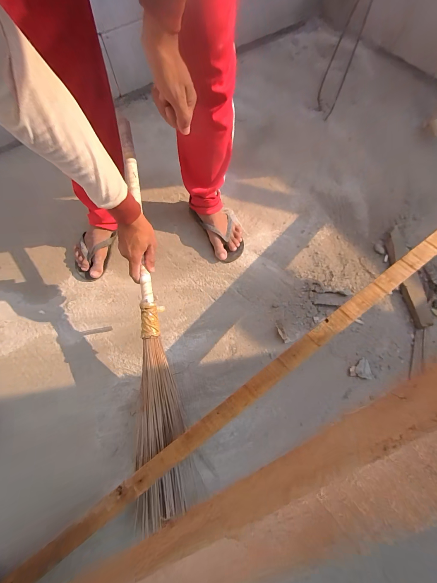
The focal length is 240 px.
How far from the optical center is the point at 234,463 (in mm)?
594

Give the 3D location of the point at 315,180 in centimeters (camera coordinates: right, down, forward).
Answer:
(36.9, -42.2, 93.3)

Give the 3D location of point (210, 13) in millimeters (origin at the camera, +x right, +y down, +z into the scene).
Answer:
(-13, -423, 372)

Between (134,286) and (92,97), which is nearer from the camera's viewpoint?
(92,97)

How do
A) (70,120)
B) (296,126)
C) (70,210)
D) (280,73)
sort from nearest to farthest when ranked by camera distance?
(70,120), (70,210), (296,126), (280,73)

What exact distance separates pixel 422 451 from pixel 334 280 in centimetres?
72.5

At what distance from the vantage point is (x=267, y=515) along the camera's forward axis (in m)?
0.14

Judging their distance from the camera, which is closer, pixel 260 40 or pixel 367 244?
pixel 367 244

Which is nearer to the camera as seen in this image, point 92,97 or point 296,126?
point 92,97

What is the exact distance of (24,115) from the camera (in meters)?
0.30

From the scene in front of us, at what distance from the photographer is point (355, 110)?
1.07 metres

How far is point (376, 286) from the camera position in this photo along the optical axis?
19.37 inches

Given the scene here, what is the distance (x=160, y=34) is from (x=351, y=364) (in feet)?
2.61

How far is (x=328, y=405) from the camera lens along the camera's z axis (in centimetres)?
65.3

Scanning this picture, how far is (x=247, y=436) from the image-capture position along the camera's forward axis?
0.62 m

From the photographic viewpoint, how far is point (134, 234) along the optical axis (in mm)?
506

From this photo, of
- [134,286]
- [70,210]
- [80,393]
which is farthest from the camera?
[70,210]

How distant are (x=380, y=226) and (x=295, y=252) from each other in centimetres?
33.0

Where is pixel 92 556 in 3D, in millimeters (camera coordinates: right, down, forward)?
(-265, 558, 515)

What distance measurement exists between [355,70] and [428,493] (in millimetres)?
1600

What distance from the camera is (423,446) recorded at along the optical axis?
111 millimetres

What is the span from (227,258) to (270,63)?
110.1cm

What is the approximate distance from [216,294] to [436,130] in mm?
1155
